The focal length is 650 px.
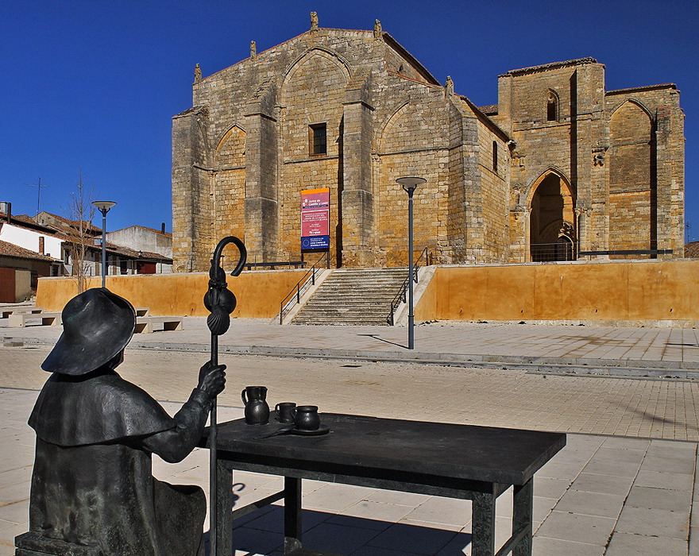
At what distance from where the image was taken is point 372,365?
12.8 m

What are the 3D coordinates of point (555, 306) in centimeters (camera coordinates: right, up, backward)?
(692, -97, -2189)

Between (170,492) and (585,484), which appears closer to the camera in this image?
(170,492)

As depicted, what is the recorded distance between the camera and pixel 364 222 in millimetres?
28000

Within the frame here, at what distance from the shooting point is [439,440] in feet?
10.2

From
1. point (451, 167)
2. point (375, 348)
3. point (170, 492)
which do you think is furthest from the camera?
point (451, 167)

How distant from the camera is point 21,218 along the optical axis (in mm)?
57562

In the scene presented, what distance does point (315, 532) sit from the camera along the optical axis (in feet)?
12.8

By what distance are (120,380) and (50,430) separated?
298mm

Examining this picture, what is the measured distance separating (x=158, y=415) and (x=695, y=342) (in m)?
15.8

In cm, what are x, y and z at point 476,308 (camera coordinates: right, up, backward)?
(447, -108, -2297)

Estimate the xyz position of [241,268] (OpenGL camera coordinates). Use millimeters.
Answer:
(-512, 43, -3074)

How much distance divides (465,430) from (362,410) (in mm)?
4415

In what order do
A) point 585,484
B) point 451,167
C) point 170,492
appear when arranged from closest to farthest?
point 170,492
point 585,484
point 451,167

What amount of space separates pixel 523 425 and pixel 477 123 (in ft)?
73.4

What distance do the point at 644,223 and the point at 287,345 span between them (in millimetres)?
24356

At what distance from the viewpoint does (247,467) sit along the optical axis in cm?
305

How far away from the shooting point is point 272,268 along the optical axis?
29844mm

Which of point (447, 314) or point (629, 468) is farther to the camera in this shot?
point (447, 314)

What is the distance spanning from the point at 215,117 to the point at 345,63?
284 inches

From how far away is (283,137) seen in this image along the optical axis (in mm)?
31438

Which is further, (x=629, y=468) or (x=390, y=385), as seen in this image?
(x=390, y=385)

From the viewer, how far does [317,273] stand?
2594cm
